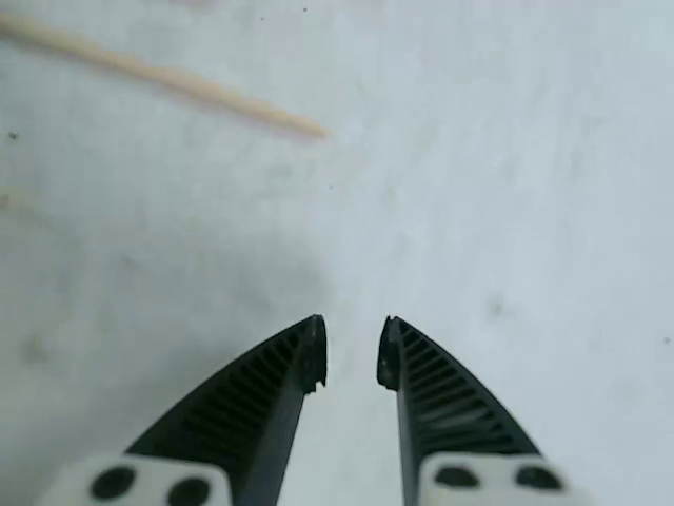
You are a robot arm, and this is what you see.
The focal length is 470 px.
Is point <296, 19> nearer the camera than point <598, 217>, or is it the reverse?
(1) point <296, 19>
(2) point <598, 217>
1

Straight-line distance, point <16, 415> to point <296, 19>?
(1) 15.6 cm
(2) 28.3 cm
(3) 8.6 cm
1

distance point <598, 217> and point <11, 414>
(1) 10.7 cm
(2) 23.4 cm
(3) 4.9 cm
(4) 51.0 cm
2

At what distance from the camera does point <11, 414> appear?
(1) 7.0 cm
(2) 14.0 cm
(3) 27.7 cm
2

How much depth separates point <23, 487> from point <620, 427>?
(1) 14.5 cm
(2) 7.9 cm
2

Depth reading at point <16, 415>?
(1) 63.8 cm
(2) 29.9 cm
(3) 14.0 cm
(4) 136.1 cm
3

